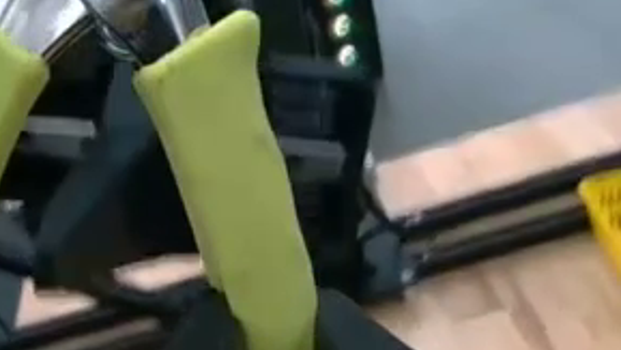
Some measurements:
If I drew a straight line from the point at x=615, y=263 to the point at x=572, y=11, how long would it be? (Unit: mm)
approx 2416 millimeters
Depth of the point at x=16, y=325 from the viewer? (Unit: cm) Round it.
The point at x=16, y=325 sits about 69 centimeters away.
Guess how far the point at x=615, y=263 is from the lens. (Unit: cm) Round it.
It's roughly 61 centimeters from the lens.
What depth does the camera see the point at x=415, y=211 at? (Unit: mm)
That's 695 millimeters.
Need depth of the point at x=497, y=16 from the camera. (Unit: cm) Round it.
It's about 292 centimeters away.
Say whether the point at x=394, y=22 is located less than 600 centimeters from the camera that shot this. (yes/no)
Yes
